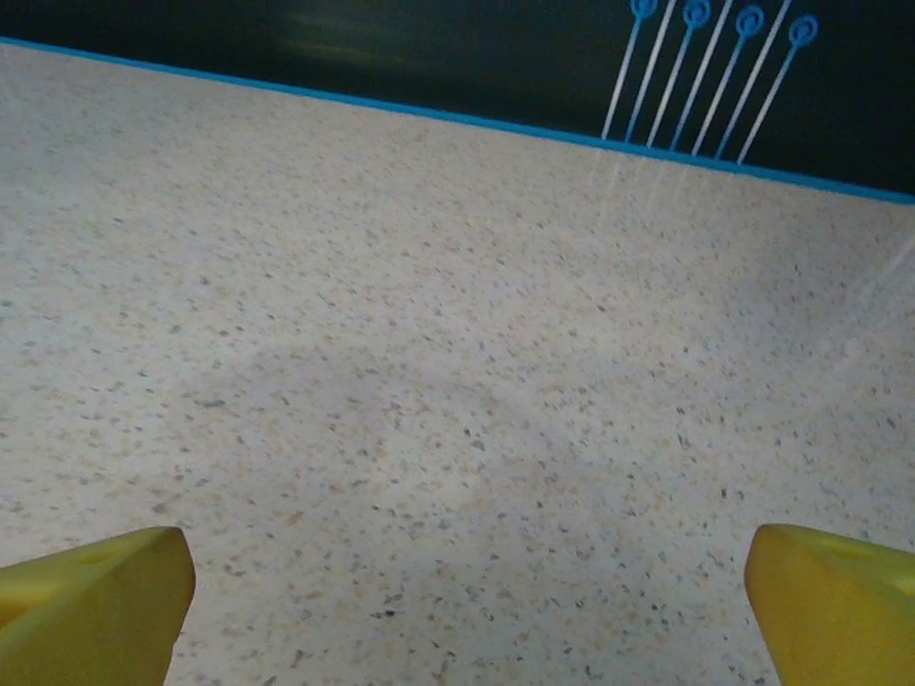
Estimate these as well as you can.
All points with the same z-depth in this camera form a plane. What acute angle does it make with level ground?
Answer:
approximately 45 deg
